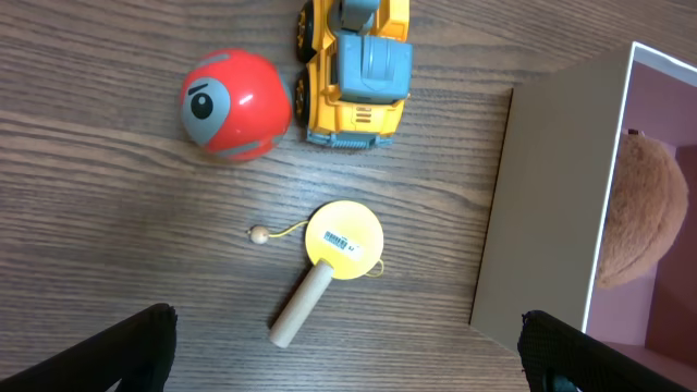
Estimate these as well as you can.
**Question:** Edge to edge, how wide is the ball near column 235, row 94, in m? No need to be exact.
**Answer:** Probably around 0.05 m.

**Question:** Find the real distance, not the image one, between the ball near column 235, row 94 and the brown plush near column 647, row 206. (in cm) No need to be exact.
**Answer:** 24 cm or so.

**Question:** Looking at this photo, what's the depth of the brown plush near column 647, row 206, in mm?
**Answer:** Looks like 204 mm.

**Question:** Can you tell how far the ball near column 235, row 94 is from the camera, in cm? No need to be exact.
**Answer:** That's 17 cm.

